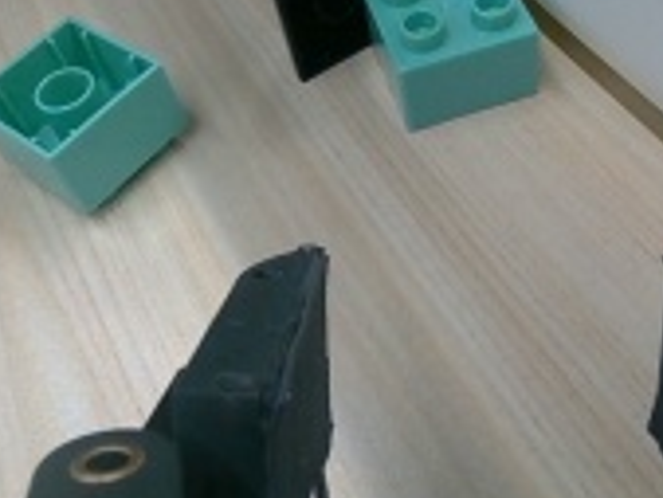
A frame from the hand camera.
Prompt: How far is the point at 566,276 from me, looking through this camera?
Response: About 163 mm

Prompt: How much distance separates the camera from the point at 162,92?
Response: About 190 mm

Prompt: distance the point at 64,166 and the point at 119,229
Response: About 19 mm

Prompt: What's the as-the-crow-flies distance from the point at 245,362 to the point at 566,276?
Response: About 107 mm

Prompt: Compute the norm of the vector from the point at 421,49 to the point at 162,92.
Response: About 57 mm

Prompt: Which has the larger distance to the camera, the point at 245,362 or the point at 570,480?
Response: The point at 570,480

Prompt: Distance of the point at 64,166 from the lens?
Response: About 180 mm

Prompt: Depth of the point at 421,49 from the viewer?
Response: About 179 mm

